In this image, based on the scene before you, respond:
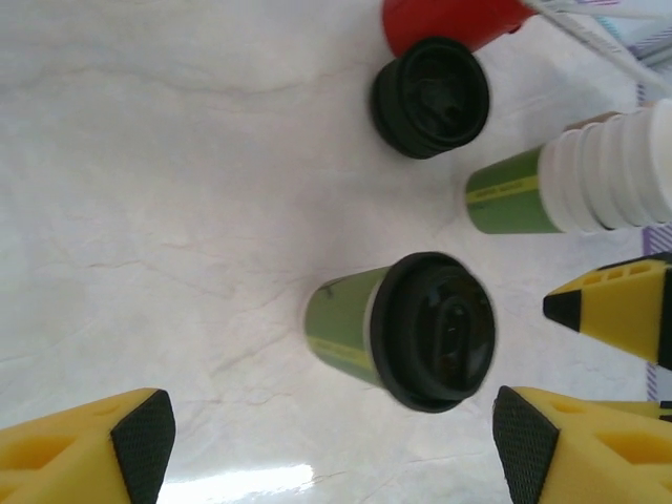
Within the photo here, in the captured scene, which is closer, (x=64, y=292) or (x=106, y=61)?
(x=64, y=292)

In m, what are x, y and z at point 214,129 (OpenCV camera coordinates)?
(-0.079, -0.085, 0.282)

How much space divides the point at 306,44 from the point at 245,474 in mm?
322

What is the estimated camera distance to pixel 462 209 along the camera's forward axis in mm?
418

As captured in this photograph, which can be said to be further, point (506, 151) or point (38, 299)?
point (506, 151)

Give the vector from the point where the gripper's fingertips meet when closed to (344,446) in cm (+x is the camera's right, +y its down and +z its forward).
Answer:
(1.1, 11.5, 22.5)

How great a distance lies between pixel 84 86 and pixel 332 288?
0.194 m

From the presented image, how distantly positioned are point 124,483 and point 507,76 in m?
0.545

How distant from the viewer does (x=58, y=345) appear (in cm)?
22.2

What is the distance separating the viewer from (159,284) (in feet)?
0.831

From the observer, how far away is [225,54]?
0.291 meters

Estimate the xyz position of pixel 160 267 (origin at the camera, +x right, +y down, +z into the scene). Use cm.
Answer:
(-10.5, 0.9, 25.5)

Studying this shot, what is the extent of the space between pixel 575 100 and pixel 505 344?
0.379 meters

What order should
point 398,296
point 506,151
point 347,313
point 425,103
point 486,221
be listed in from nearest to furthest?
point 398,296 → point 347,313 → point 425,103 → point 486,221 → point 506,151

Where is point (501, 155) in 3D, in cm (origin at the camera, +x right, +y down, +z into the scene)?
(19.4, -11.0, 46.5)

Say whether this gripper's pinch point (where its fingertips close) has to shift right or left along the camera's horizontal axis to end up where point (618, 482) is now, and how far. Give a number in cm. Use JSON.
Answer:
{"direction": "right", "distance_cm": 3.8}

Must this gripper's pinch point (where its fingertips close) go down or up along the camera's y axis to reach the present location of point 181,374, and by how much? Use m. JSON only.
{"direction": "down", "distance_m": 0.040}

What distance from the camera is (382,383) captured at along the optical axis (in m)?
0.213

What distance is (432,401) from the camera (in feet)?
0.716

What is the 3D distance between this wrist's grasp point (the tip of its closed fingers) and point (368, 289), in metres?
0.140

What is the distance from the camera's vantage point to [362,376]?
238 millimetres

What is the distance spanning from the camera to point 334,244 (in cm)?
32.9

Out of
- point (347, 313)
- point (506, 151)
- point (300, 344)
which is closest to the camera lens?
point (347, 313)

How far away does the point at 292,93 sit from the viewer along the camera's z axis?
31.9 centimetres

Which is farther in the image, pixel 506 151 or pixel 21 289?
pixel 506 151

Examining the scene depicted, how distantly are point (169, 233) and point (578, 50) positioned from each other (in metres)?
0.638

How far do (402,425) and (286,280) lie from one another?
0.166m
